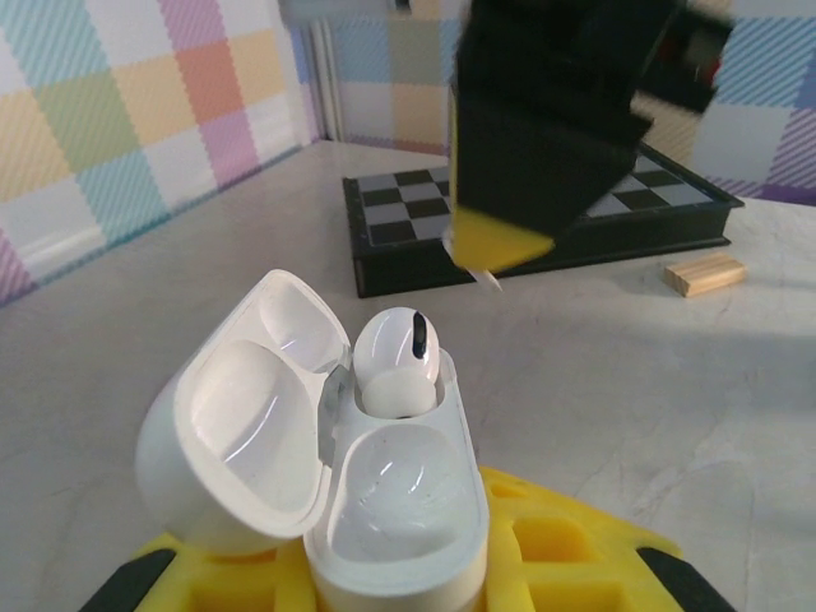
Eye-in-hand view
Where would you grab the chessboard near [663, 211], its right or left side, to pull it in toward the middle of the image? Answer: Left.
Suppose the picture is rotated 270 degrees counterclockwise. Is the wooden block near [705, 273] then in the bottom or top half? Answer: Bottom.
